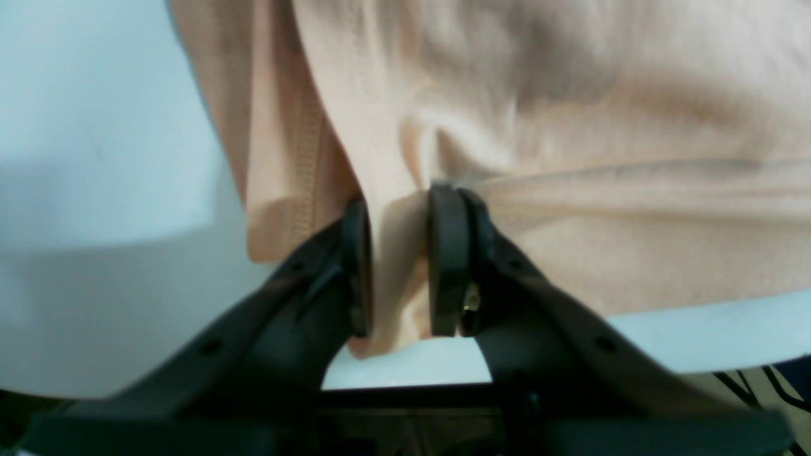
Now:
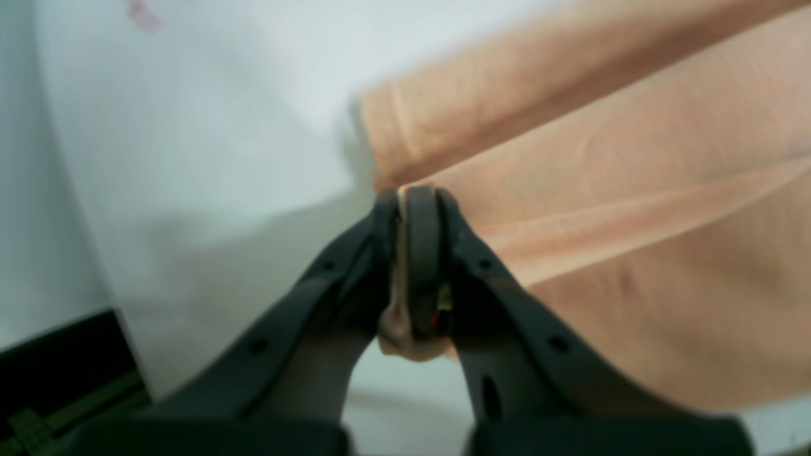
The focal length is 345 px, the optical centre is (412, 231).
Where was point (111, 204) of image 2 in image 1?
out of view
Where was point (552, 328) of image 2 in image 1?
on the gripper
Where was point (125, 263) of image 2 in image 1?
out of view
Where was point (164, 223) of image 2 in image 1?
out of view
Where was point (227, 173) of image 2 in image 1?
out of view
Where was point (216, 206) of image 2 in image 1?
out of view
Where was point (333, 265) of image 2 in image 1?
on the gripper
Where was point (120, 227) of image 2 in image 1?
out of view
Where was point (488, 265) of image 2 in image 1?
on the gripper
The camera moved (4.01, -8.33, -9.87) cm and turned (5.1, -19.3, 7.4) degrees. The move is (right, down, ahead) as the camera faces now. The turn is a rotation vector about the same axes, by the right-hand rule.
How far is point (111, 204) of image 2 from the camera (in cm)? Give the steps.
Same point in image 1: out of view, so can't triangulate
Depth by eye: about 31.7 cm
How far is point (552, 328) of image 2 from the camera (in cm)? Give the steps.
Same point in image 1: it moves with the camera, so can't triangulate
Depth by eye: about 6.5 cm
